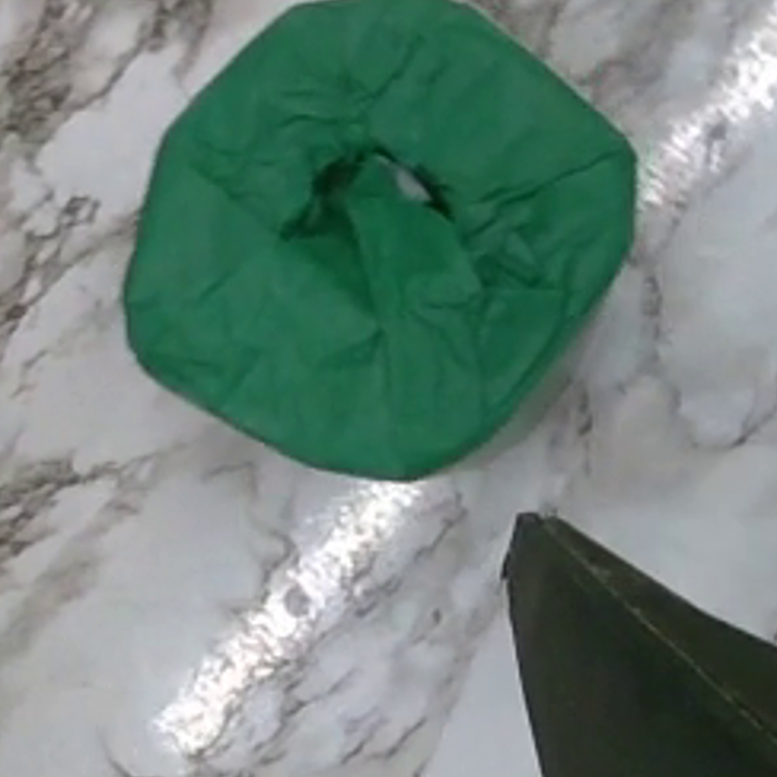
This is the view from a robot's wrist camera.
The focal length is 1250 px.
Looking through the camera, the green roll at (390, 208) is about 28.4 cm away.
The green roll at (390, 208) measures 10.4 cm across.
